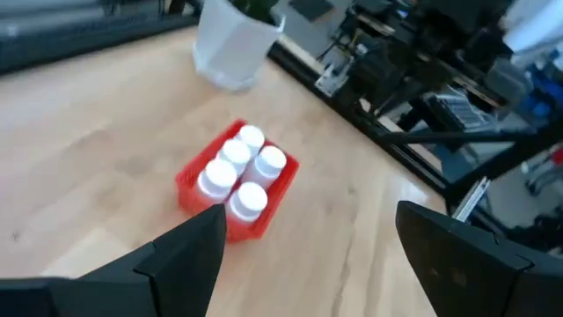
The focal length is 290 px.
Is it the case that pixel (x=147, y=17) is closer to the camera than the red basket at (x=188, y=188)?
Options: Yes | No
No
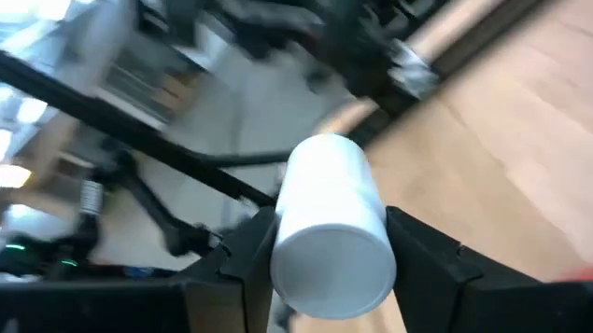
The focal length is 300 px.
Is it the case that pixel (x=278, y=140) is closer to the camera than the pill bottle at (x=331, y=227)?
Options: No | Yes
No
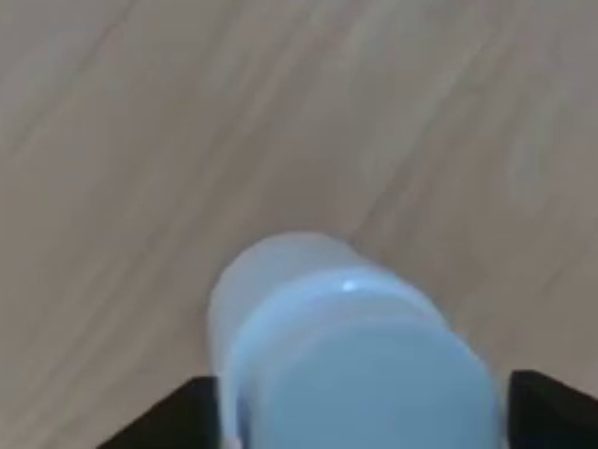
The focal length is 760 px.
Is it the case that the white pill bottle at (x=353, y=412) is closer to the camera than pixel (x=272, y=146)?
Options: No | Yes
Yes
